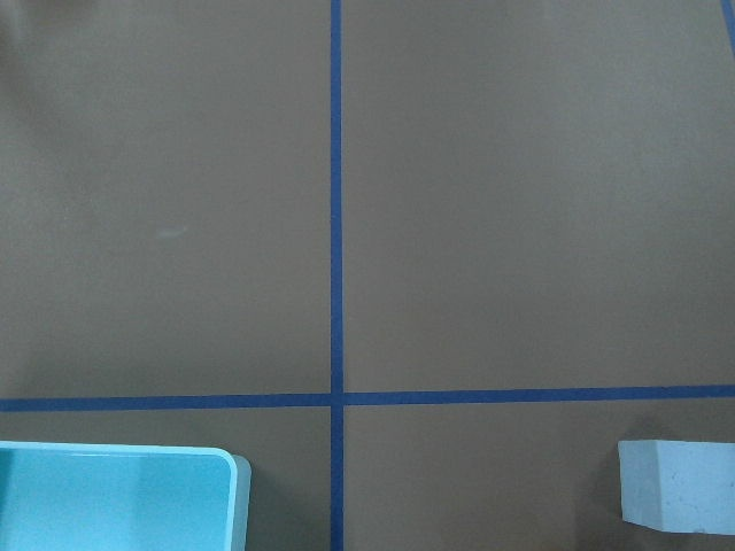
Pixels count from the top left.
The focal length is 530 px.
Prompt: Tell me how far into the scene pixel (x=531, y=393) sits, measured from the camera.
Response: ~17.3 in

Prompt: distance from pixel (x=531, y=393) to pixel (x=164, y=496)?
Response: ~11.8 in

Prompt: Could you figure out which of pixel (x=12, y=156) and pixel (x=164, y=496) is farther away?
Response: Pixel (x=12, y=156)

Prompt: How much distance separates the camera from pixel (x=726, y=193)?
Response: ~19.3 in

Prompt: At what distance from the camera does pixel (x=396, y=198) appear?
Response: ~18.9 in

Prompt: Give me the depth of pixel (x=225, y=210).
Response: ~18.7 in

Prompt: Is pixel (x=272, y=352) more distant from the camera than 31 in? (Y/N)
Response: N

Prompt: Length of the straight line joining pixel (x=12, y=156) and pixel (x=726, y=193)?
Response: ~25.8 in

